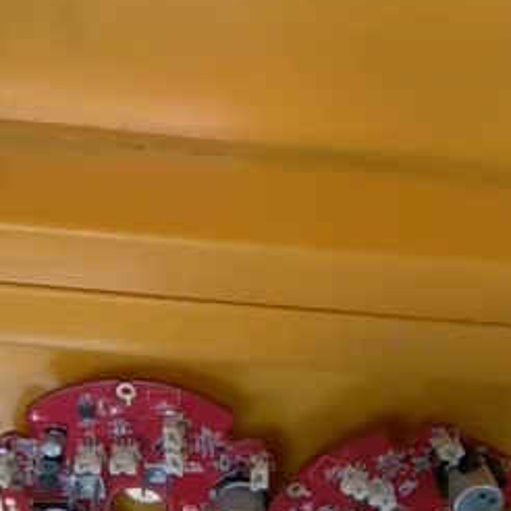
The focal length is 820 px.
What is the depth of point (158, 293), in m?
0.186
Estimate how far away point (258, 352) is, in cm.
19.1
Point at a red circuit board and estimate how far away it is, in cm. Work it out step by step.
Position in the image: (156, 468)
Edge pixels: (6, 433), (212, 502)
Apparent size = sqrt((212 - 6)**2 + (502 - 433)**2) = 217 px
Real size ~ 7.0 cm
Distance from the camera = focal length * real size / apparent size = 820 * 7.0 / 217 = 26.5 cm
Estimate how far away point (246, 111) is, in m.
0.239
